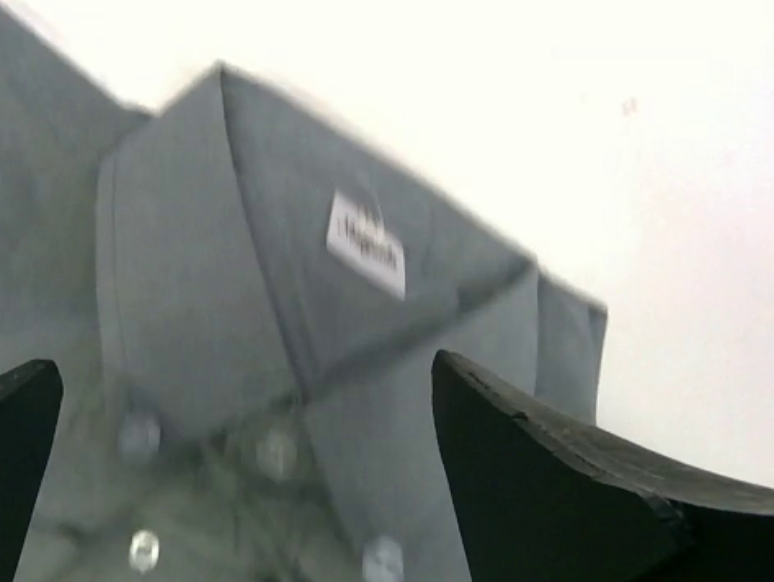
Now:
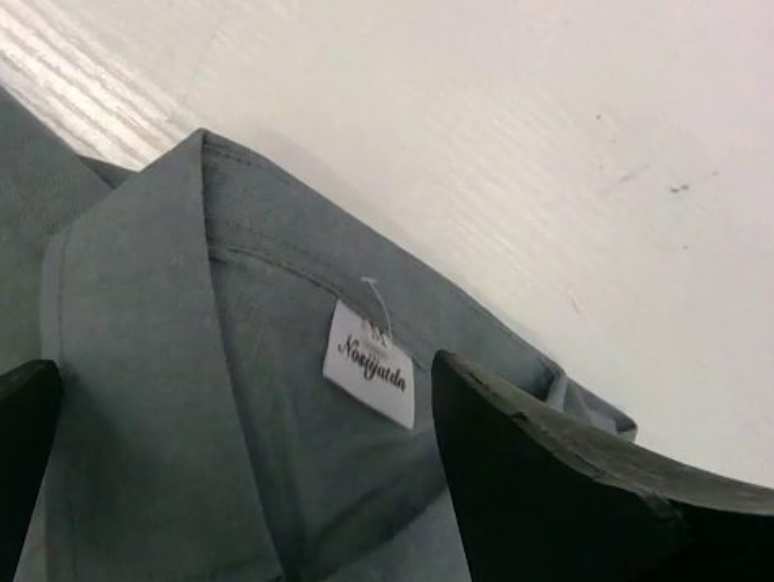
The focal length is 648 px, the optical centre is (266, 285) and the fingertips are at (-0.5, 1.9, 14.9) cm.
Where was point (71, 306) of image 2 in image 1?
[121, 216]
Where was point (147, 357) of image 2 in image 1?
[184, 249]
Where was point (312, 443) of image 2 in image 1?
[320, 300]
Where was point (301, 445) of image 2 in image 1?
[310, 302]
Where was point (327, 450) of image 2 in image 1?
[332, 305]
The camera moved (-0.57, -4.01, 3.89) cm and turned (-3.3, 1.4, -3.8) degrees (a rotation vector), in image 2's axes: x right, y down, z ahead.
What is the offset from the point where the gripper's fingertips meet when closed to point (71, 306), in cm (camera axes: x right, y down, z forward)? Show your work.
Same point in image 1: (121, 216)
Lens distortion: small
Without the rotation = (121, 216) rotated by (3.3, -1.4, 3.8) degrees = (109, 167)
Disparity in y = 167 − 306 = -139 px
Pixels from centre = 167 − 285 = -118 px
Depth = (focal length × move down − pixels from centre × move ahead) / disparity = (648 × (-4.01) − (-118) × 3.89) / (-139) = (-2598.48 − (-459.02)) / (-139) = -2139.46 / (-139) = 15.4 cm
Right of the camera = (x − centre x) × depth / focal length = (71 − 266) × 15.4 / 648 = -4.6 cm
Down from the camera = (y − centre y) × depth / focal length = (306 − 285) × 15.4 / 648 = 0.5 cm
Offset = (right, down, depth) − fingertips = (-4.6, 0.5, 15.4) − (-0.5, 1.9, 14.9) = (-4.1, -1.4, 0.5) cm
Is that point where the fingertips would close? maybe
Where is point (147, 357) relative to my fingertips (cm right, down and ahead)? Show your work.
Same point in image 1: (184, 249)
Lens distortion: small
Without the rotation = (184, 249) rotated by (3.3, -1.4, 3.8) degrees = (171, 205)
Disparity in y = 205 − 357 = -152 px
Pixels from centre = 205 − 285 = -80 px
Depth = (focal length × move down − pixels from centre × move ahead) / disparity = (648 × (-4.01) − (-80) × 3.89) / (-152) = (-2598.48 − (-311.2)) / (-152) = -2287.28 / (-152) = 15.0 cm
Right of the camera = (x − centre x) × depth / focal length = (147 − 266) × 15.0 / 648 = -2.8 cm
Down from the camera = (y − centre y) × depth / focal length = (357 − 285) × 15.0 / 648 = 1.7 cm
Offset = (right, down, depth) − fingertips = (-2.8, 1.7, 15.0) − (-0.5, 1.9, 14.9) = (-2.3, -0.2, 0.1) cm
Is that point where the fingertips would close? maybe
